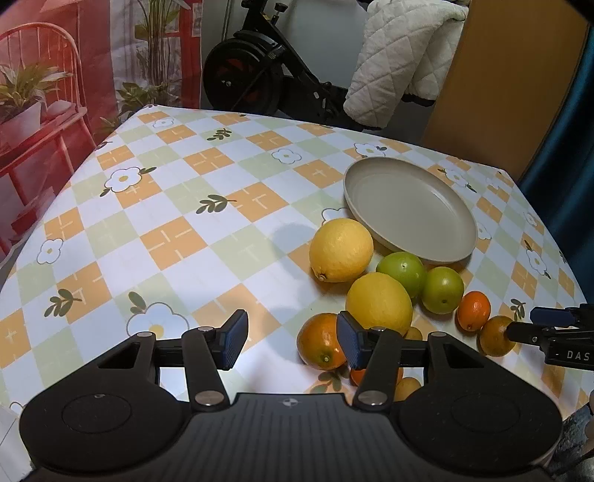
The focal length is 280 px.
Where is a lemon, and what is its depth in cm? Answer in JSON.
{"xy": [341, 248], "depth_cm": 23.2}
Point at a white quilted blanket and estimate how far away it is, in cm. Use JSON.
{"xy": [411, 37], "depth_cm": 55.7}
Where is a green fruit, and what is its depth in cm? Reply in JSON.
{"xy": [401, 265], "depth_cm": 24.1}
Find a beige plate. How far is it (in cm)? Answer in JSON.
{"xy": [407, 208], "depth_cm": 35.0}
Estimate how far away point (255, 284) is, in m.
0.254
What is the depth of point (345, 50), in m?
1.048
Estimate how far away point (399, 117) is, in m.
1.123
